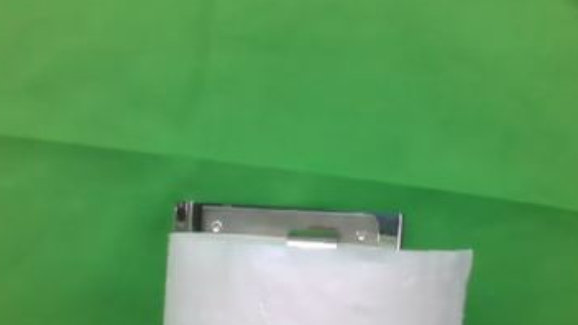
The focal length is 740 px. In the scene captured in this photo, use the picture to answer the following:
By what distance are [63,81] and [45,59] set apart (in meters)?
0.012

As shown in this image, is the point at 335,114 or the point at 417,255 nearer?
the point at 417,255

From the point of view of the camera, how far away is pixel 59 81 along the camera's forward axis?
33.5cm

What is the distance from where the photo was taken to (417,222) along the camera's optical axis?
332mm

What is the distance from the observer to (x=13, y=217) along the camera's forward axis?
1.085ft

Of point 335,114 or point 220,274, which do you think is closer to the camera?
point 220,274

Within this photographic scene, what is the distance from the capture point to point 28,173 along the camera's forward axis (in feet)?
1.090

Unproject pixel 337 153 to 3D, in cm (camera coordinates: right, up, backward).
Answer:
(2.2, 0.4, -33.4)

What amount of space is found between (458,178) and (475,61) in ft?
0.174

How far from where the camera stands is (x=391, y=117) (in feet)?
1.099

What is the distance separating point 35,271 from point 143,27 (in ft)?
0.390

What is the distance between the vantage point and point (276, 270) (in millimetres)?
222

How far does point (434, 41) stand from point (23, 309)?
0.717ft

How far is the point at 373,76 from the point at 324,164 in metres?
0.046

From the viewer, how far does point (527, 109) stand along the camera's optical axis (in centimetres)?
33.5

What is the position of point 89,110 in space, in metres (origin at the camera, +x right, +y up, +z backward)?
(-0.089, 0.023, -0.334)

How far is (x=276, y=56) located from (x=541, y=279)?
0.511ft

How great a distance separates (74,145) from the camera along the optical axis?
333 mm

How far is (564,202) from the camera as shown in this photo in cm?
33.2

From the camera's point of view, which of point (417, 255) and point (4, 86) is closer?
point (417, 255)

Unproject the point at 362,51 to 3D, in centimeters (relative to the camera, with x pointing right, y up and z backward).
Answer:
(3.3, 5.0, -33.7)
